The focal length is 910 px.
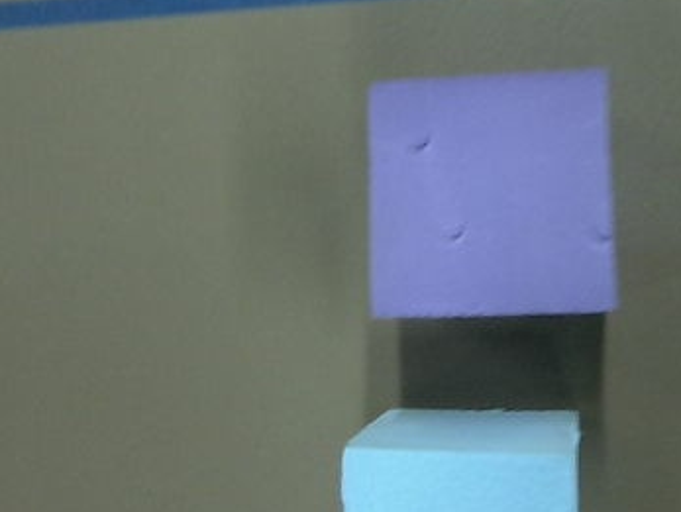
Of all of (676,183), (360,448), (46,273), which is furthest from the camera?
(46,273)

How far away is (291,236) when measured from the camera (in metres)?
0.298

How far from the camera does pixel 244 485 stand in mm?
301

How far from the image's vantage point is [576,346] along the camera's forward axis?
276 mm

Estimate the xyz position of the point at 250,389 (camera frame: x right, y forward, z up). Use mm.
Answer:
(-28, 301, -42)

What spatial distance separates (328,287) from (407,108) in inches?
3.31

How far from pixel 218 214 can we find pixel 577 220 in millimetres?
131

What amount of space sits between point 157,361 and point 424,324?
0.089m

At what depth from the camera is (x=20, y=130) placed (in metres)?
0.322

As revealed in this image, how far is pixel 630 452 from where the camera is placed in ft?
0.891

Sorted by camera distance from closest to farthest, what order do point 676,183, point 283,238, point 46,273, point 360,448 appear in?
point 360,448 < point 676,183 < point 283,238 < point 46,273

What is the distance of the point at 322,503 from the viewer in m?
0.295

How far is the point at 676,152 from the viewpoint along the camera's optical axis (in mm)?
268

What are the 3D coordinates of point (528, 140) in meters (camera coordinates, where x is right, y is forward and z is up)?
(0.047, 0.221, 0.029)

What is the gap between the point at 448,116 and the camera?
0.226 meters

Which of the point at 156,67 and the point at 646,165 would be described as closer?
the point at 646,165

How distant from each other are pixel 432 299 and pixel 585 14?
114mm

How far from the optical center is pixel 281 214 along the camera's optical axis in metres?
0.299

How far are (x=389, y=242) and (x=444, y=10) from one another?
97 millimetres

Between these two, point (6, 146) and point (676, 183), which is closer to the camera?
point (676, 183)

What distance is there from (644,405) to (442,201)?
3.90 inches

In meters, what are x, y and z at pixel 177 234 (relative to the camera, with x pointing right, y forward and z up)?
(-0.053, 0.308, 0.008)
